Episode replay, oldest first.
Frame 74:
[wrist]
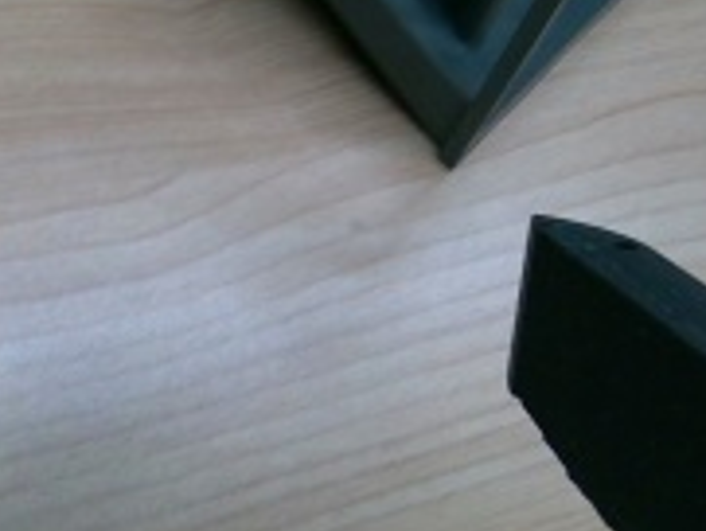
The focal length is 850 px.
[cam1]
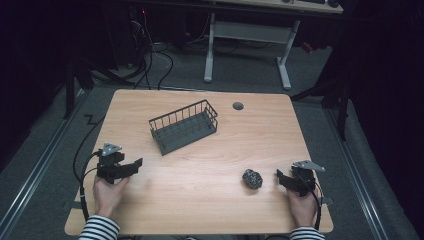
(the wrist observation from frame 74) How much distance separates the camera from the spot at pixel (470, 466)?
6.8 inches

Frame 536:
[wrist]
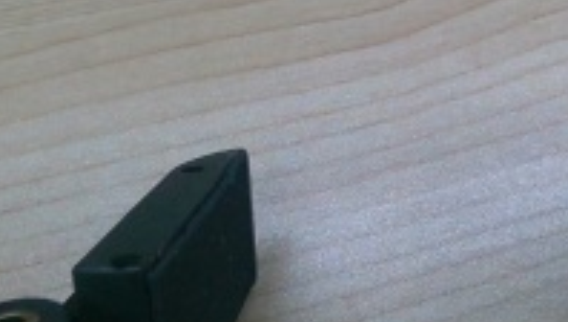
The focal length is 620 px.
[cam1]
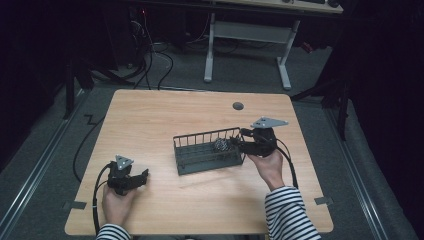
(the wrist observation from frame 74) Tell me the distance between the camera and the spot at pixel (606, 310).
3.6 inches

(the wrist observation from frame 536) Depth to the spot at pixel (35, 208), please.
4.8 inches

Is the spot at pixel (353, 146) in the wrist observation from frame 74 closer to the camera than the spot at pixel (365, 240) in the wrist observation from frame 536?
no

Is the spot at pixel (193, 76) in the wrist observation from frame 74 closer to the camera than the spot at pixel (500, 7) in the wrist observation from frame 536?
no

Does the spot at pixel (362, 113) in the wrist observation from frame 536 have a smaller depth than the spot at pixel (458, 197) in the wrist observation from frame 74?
yes

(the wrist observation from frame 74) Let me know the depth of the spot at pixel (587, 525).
6.9 inches

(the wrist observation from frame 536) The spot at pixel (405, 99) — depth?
4.8 inches

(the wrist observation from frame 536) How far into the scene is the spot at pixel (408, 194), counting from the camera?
4.4 inches

